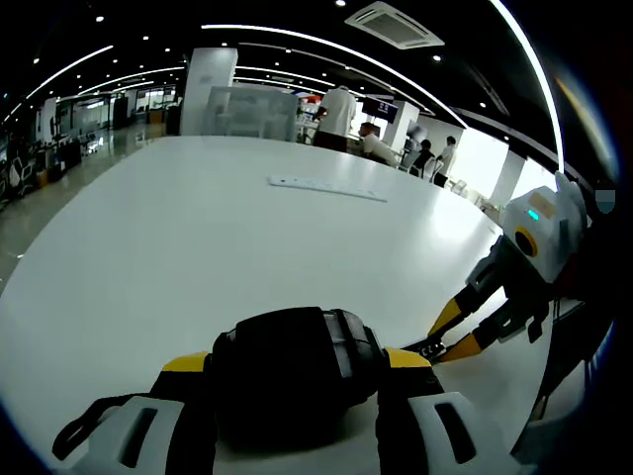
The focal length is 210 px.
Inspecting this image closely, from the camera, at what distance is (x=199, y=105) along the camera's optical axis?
137.65 inches

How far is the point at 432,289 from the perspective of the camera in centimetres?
25.5

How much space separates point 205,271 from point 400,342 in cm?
20.3

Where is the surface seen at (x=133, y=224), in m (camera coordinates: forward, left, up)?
(0.211, 0.234, 0.036)

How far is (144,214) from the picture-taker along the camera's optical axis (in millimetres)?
233

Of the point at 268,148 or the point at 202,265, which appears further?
the point at 268,148

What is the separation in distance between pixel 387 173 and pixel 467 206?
0.710m

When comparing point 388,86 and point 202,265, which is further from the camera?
point 388,86

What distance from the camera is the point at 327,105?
2.367m

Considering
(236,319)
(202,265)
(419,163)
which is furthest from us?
(419,163)

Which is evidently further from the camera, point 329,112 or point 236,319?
point 329,112

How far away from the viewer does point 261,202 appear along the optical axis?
1.079 ft

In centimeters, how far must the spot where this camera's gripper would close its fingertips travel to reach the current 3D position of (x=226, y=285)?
10.7

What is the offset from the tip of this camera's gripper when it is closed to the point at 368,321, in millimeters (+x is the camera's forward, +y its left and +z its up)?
(75, -57, -10)

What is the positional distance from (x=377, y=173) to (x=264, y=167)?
506 millimetres

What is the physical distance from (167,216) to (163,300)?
0.480 ft

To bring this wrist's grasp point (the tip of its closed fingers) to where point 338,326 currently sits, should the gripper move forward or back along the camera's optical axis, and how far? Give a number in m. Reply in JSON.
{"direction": "back", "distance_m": 0.037}

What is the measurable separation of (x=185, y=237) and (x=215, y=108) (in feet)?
3.149

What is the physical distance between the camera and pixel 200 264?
19.5cm

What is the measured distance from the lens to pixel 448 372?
151mm

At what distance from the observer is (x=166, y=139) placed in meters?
0.621

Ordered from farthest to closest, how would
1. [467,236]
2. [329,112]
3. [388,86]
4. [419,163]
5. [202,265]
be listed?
[388,86]
[419,163]
[329,112]
[467,236]
[202,265]

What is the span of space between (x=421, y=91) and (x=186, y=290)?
5.846m

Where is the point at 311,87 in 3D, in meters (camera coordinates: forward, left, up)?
(5.125, -0.164, 5.112)

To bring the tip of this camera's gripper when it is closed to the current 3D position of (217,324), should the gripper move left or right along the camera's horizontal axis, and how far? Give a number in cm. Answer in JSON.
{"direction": "left", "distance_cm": 7.5}

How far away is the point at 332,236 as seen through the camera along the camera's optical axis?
0.299 m

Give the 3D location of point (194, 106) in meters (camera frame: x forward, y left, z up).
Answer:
(3.458, 2.550, 3.304)
